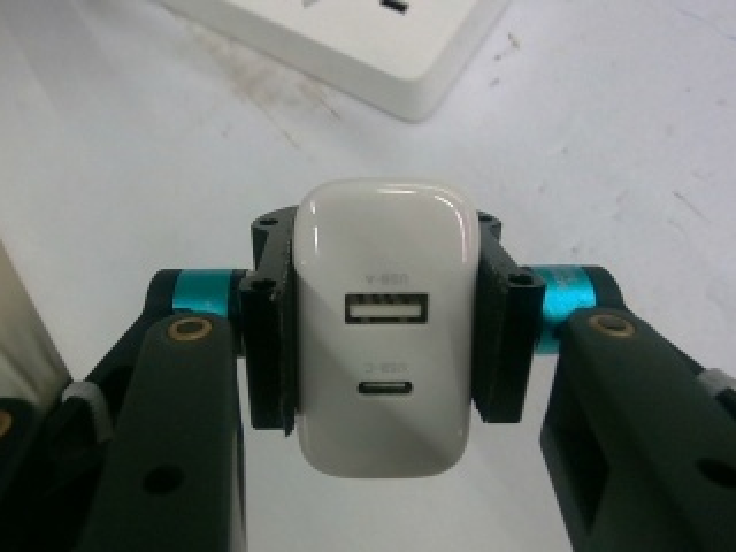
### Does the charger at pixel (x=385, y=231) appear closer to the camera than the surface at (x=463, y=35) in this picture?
Yes

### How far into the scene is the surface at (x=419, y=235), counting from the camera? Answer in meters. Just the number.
0.094

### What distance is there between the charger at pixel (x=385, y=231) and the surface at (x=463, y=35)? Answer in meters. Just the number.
0.145

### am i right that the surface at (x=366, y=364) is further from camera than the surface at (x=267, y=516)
No

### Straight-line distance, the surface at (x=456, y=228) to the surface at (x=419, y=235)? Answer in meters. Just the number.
0.007

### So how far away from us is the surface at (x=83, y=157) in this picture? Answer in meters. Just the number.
0.241

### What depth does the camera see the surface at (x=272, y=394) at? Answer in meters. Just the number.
0.089

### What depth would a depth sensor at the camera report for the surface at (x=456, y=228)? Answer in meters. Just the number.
0.095

